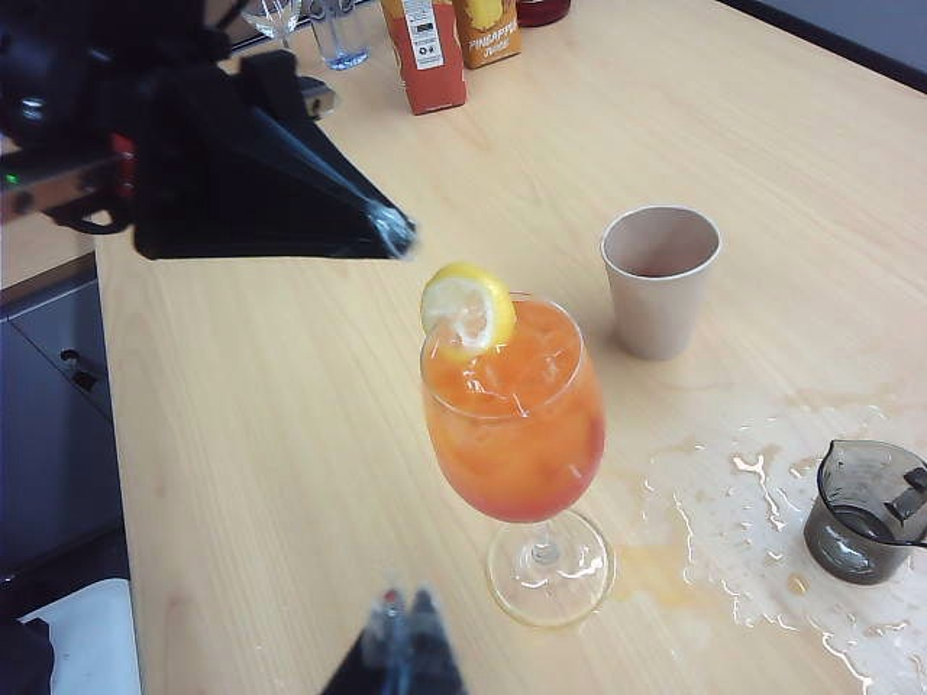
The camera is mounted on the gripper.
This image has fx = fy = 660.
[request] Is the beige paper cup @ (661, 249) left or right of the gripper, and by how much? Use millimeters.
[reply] 137 mm right
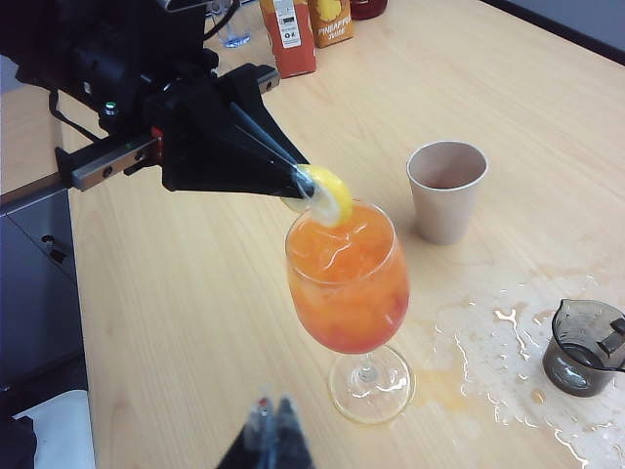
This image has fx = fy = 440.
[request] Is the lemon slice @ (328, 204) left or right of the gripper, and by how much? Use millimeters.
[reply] 12 mm right
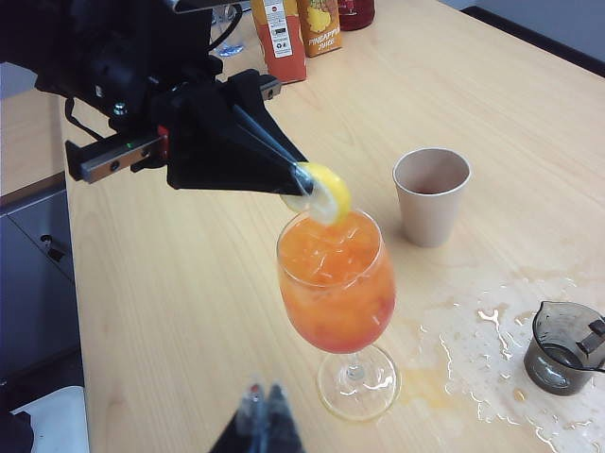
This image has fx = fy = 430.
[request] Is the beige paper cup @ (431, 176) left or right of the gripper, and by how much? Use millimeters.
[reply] 139 mm right
